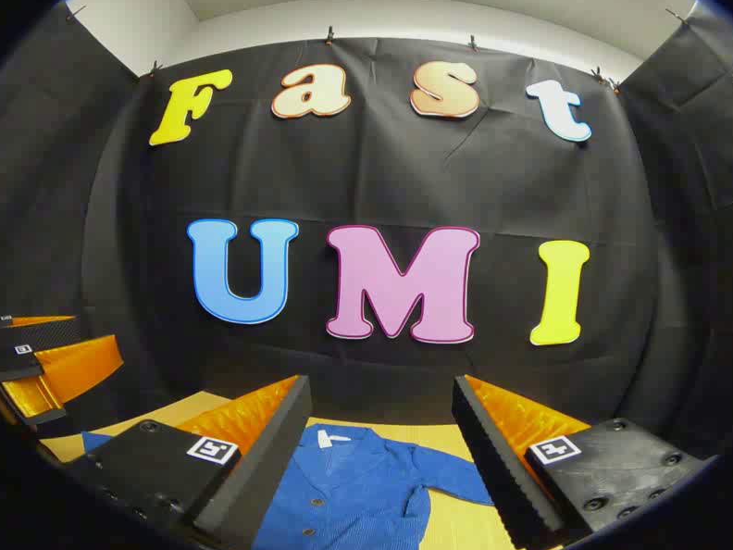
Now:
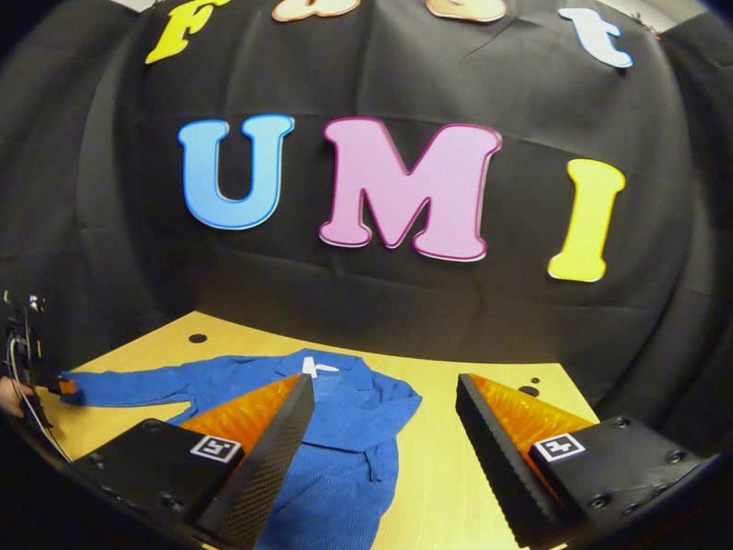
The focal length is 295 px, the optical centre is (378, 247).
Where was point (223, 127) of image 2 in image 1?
[231, 228]
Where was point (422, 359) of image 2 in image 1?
[426, 426]
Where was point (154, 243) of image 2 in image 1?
[161, 327]
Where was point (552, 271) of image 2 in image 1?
[534, 340]
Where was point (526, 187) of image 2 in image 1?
[503, 273]
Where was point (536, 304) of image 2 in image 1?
[522, 368]
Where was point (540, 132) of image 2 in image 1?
[513, 224]
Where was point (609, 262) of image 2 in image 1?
[583, 324]
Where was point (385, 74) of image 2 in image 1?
[377, 181]
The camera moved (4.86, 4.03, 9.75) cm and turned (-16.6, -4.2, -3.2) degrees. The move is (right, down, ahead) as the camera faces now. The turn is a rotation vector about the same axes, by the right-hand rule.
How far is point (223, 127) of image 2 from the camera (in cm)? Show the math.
In image 1: (231, 228)
Lens distortion: too large to triangulate
Estimated depth ~ 59.2 cm
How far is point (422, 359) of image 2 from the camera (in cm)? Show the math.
In image 1: (426, 426)
Lens distortion: too large to triangulate
Estimated depth ~ 72.2 cm
